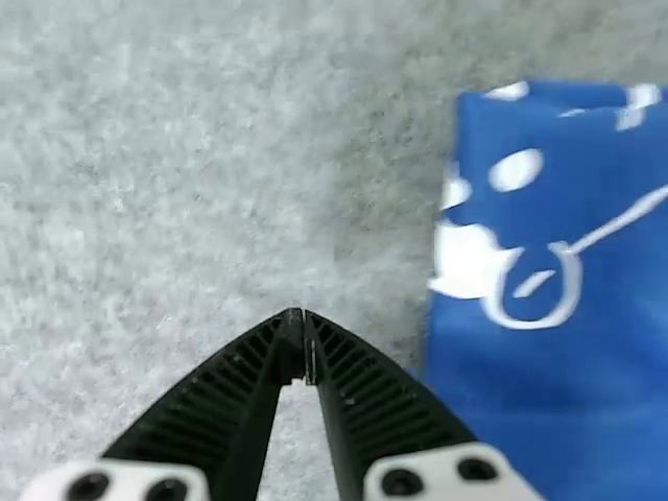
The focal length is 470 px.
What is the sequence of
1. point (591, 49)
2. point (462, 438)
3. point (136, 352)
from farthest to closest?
point (136, 352) > point (591, 49) > point (462, 438)

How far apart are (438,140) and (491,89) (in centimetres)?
2.0

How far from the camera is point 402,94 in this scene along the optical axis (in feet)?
0.441

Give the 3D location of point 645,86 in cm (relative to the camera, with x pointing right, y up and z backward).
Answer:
(9.1, 4.5, -13.4)

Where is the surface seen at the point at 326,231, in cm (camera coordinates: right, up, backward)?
(0.1, 0.4, -14.7)

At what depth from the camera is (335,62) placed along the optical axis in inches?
5.18

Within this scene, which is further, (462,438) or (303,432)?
(303,432)

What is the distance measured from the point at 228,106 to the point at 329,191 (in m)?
0.038

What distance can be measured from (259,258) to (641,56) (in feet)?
0.408

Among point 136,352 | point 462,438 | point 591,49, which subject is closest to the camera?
point 462,438

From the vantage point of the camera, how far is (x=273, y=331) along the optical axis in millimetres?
118

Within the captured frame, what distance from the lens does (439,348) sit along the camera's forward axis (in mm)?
150

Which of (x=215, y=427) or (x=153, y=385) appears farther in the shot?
(x=153, y=385)

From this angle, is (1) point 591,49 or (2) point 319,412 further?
(2) point 319,412

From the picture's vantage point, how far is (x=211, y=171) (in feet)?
0.464

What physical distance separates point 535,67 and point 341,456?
0.114 m

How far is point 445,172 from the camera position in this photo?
142 millimetres

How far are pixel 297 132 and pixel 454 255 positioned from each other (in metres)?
0.060

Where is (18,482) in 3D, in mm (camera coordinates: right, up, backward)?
(-114, -89, -177)

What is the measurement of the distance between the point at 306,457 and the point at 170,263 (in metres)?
0.087

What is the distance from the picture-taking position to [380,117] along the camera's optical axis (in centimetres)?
13.6

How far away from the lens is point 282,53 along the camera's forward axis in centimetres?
13.1

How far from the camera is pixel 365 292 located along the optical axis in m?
0.154
